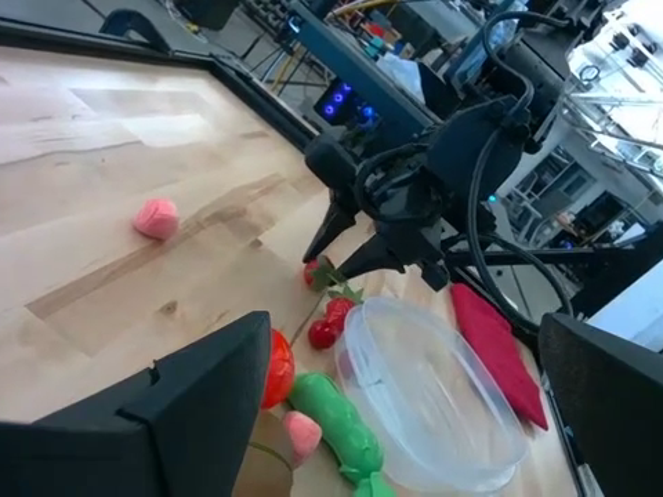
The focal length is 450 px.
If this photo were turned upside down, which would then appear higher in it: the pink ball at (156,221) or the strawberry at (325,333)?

The strawberry.

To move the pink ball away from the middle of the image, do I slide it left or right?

Left.

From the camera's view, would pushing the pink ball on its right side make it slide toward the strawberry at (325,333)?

No.

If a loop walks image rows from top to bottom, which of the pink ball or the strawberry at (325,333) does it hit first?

The pink ball.

